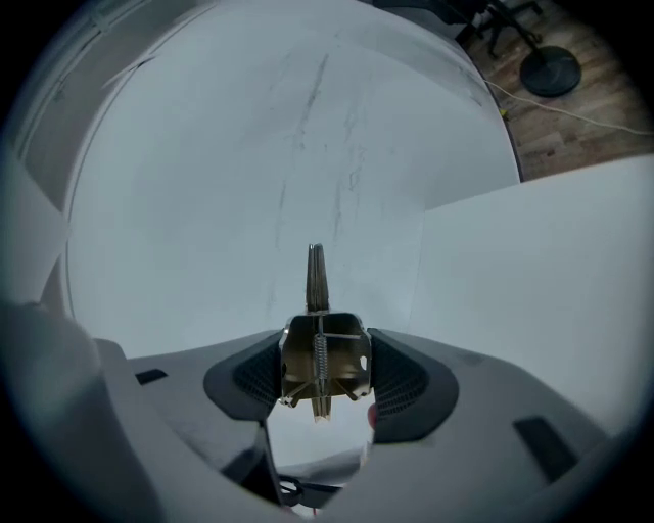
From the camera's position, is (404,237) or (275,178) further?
(404,237)

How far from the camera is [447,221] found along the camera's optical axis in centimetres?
26.0

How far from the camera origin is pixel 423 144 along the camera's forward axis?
0.908 ft

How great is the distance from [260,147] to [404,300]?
1.374 feet

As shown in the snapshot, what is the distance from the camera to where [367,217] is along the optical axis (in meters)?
0.274

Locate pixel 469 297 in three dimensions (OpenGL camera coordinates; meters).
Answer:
(0.247, -0.069, -0.208)

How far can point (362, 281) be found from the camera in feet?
0.930

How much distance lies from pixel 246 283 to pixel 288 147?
26.1 centimetres

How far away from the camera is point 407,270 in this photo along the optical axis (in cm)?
29.5

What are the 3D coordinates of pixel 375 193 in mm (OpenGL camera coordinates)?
(90, 122, -272)

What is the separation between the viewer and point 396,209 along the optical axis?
281 mm

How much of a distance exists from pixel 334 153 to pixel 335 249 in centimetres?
18.1

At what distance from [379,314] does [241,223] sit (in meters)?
0.315

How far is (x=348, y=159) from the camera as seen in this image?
0.855 ft

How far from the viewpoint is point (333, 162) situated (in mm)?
258

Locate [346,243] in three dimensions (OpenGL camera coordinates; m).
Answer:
(0.034, 0.026, -0.273)

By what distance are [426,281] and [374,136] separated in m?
0.321

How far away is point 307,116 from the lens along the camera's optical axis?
24.3cm

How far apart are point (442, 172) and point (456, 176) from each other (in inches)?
1.99
